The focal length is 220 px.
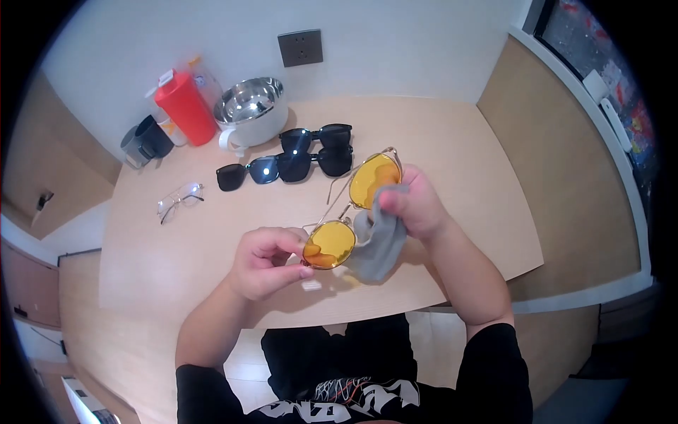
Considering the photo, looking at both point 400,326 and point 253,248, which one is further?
point 400,326

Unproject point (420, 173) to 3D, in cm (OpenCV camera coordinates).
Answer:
(9.9, -5.9, 22.8)

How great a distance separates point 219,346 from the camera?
0.251 meters

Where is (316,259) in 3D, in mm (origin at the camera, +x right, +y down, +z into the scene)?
(-17, 35, 223)

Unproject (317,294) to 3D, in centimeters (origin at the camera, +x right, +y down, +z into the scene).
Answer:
(-2.4, 11.0, 33.6)

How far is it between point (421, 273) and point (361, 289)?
104 mm

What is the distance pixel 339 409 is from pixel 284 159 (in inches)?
17.60

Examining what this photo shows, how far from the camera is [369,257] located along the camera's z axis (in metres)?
0.263

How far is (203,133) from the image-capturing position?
0.431 metres

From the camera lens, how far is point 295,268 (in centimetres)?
21.8

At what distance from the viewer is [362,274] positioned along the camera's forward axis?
29.1cm

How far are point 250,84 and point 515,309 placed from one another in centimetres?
83.7

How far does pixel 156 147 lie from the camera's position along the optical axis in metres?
0.420

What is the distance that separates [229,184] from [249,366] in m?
1.508

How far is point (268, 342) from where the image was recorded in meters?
0.505

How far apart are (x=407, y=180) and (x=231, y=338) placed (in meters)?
0.330

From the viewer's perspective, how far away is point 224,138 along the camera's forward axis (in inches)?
13.42

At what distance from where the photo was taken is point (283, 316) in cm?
32.4

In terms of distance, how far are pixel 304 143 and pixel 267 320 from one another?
0.335 meters
